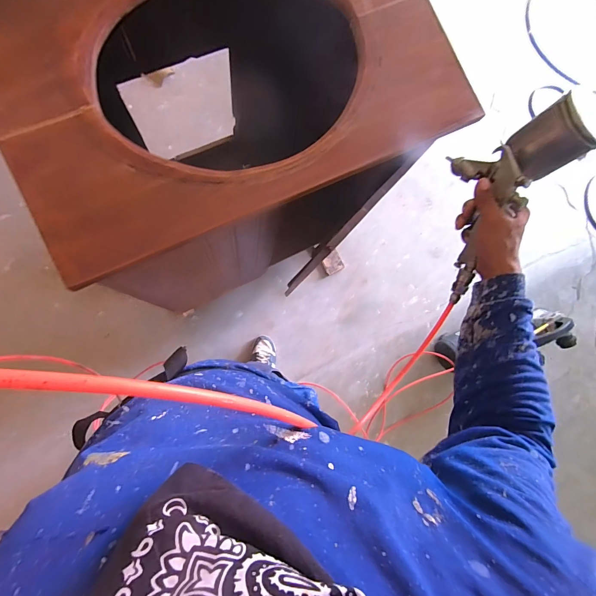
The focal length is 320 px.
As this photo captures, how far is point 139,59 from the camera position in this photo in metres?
0.885

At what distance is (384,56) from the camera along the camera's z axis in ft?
2.111

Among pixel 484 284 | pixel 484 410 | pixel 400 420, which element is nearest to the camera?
pixel 484 410

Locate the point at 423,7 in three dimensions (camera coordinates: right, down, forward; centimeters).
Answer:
(25.4, -58.0, 67.9)

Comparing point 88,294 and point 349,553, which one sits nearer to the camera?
point 349,553

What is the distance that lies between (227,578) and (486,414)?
0.376m

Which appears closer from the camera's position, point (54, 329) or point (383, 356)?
point (54, 329)

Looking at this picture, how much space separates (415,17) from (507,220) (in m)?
0.523

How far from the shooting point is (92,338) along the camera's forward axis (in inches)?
54.85

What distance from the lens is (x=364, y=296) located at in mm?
1621

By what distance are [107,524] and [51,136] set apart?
0.598 metres

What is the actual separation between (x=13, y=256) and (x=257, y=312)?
3.629 ft

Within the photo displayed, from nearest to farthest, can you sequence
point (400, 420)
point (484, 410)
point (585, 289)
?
point (484, 410) < point (400, 420) < point (585, 289)

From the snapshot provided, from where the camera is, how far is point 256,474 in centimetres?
21.4

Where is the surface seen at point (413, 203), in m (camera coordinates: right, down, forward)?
(0.566, -0.454, 1.606)

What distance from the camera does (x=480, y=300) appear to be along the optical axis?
45.2 cm

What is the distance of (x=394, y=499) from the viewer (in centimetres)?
21.3

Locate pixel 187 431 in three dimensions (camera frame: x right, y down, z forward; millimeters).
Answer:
(-99, 121, 282)

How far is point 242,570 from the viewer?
12.8 centimetres

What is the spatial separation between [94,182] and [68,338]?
111.3 centimetres

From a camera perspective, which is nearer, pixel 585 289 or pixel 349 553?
pixel 349 553

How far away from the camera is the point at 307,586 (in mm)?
124

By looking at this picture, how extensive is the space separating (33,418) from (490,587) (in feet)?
6.081
